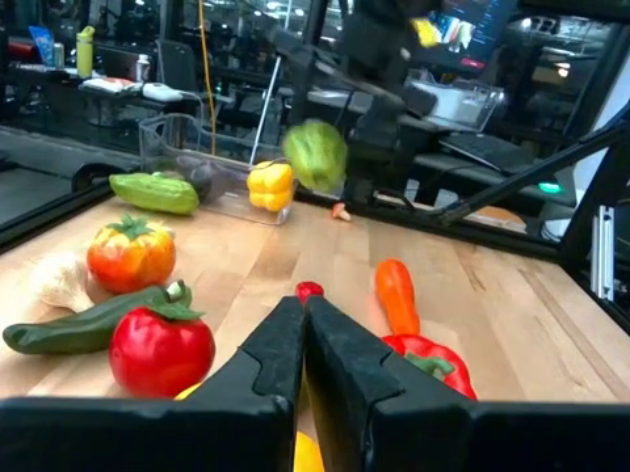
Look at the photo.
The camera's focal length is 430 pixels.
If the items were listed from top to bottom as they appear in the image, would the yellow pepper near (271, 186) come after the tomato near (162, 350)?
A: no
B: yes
A
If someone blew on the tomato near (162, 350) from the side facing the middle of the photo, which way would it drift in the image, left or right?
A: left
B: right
A
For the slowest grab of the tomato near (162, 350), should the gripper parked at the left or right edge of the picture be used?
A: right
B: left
A
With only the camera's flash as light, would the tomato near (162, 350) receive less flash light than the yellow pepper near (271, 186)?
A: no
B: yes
A
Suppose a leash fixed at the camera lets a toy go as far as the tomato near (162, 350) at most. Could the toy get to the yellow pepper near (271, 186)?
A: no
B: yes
A
